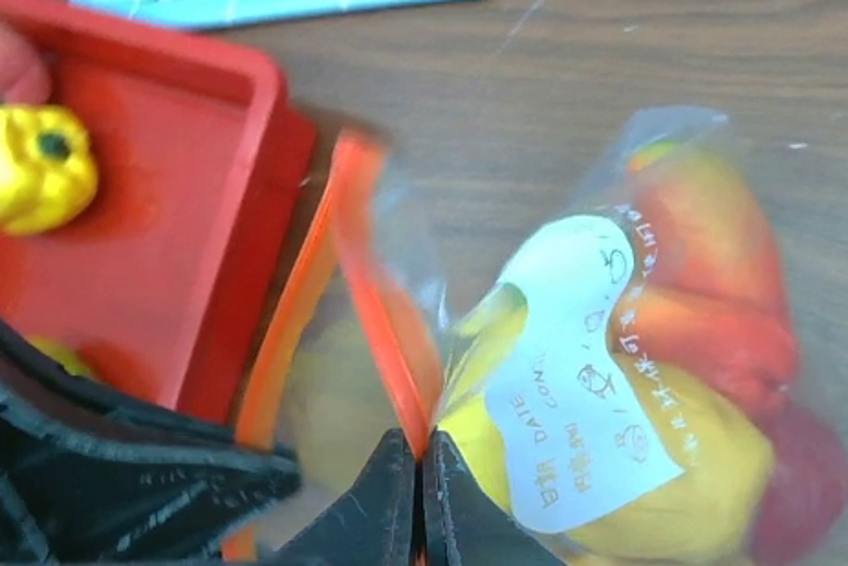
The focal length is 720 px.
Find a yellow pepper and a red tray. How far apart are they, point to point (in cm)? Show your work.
Yellow pepper: pixel (28, 163), depth: about 44.5 cm
Red tray: pixel (152, 283), depth: about 48.3 cm
Gap across the image: about 9.5 cm
Depth gap = 48.3 - 44.5 = 3.8 cm
Total distance = sqrt(gap across the image^2 + depth gap^2) = sqrt(9.5^2 + 3.8^2) = 10.2 cm
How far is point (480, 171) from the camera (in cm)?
40.8
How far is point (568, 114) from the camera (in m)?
0.391
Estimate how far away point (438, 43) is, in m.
0.418
